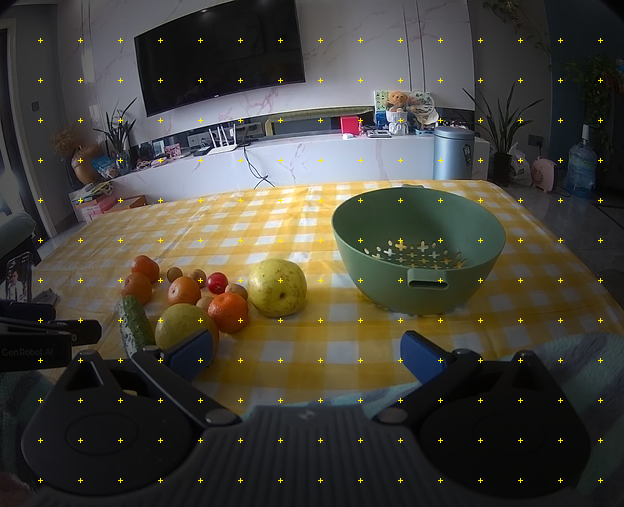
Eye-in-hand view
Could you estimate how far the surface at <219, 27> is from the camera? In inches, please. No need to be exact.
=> 56
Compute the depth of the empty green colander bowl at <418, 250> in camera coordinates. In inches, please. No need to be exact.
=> 16
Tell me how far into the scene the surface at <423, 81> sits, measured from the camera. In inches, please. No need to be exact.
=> 63
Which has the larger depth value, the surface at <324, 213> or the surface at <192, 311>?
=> surface at <324, 213>
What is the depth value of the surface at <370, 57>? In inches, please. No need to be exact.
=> 62
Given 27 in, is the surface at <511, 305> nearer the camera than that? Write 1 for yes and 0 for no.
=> 1
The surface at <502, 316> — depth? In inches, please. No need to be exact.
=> 11
